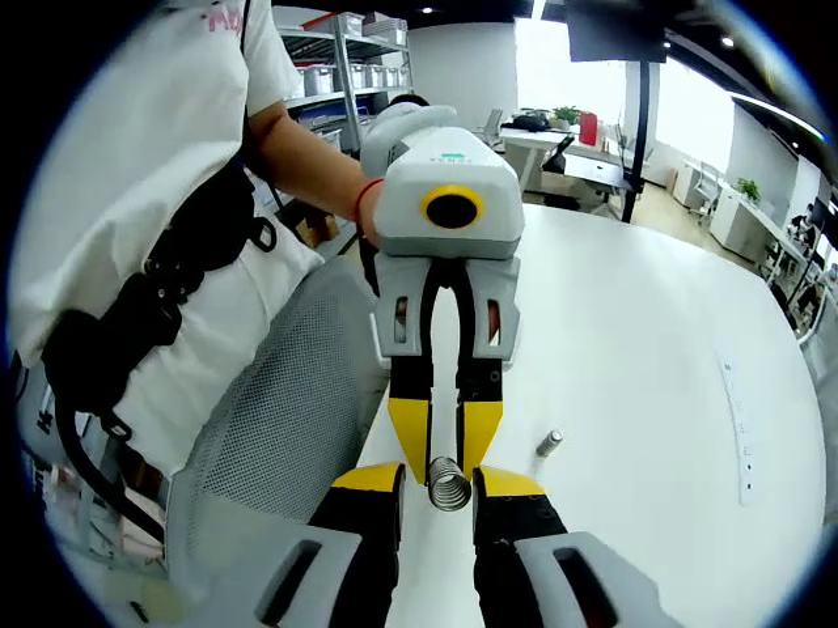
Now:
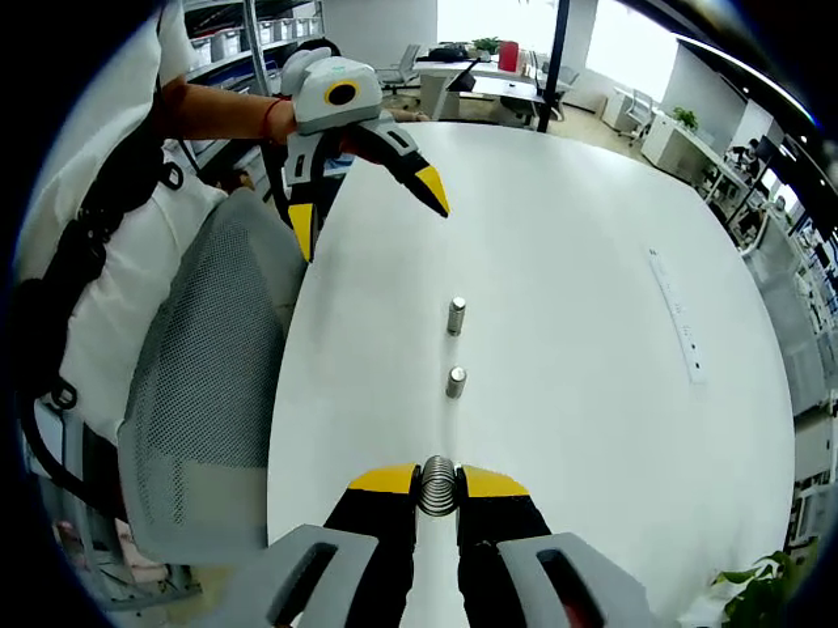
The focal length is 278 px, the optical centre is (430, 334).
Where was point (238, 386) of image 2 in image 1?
[311, 460]
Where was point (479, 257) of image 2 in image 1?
[569, 369]
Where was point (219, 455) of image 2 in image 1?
[278, 521]
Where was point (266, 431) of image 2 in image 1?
hidden
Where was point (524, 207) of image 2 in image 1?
[612, 313]
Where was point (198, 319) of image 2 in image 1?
[279, 390]
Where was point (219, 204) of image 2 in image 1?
[314, 271]
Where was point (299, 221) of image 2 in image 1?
moved
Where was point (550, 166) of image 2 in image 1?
[635, 264]
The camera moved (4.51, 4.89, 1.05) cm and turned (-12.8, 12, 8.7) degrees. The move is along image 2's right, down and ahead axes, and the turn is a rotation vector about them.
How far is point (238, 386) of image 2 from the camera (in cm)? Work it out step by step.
Same point in image 1: (311, 460)
Lens distortion: too large to triangulate
Depth ≈ 26.5 cm
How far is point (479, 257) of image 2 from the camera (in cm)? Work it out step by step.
Same point in image 1: (569, 369)
Lens distortion: too large to triangulate
Depth ≈ 36.6 cm
